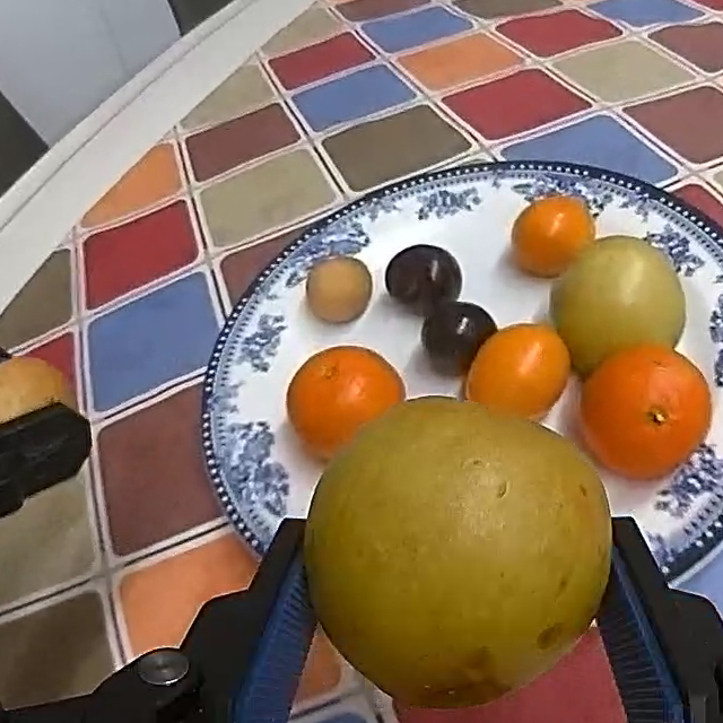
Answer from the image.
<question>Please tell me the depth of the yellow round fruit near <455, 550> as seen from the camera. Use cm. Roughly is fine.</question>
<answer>Looks like 9 centimetres.</answer>
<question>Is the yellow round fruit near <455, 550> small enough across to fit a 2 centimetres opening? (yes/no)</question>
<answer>No</answer>
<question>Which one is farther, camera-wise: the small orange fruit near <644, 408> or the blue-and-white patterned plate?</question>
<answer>The blue-and-white patterned plate is the more distant one.</answer>
